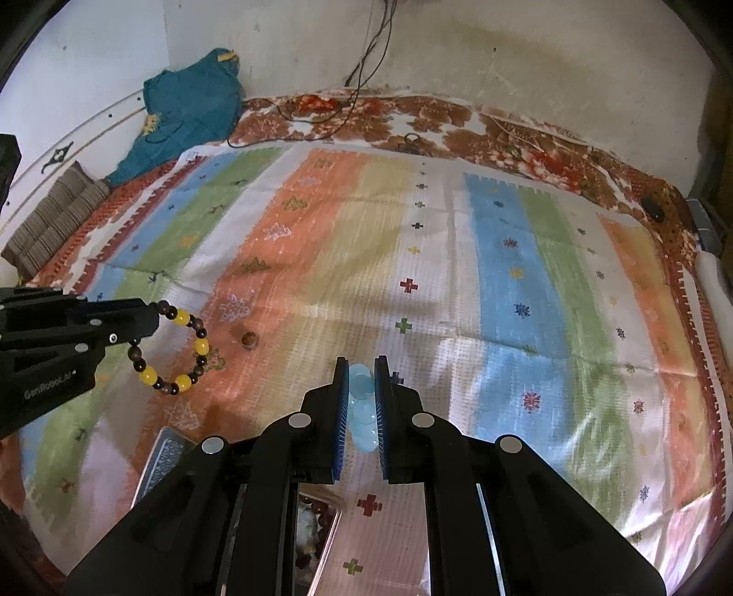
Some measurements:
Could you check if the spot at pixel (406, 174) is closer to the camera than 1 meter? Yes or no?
Yes
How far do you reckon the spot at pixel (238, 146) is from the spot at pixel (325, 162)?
285 millimeters
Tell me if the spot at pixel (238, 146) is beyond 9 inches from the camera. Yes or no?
Yes
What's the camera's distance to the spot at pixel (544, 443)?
203 millimeters
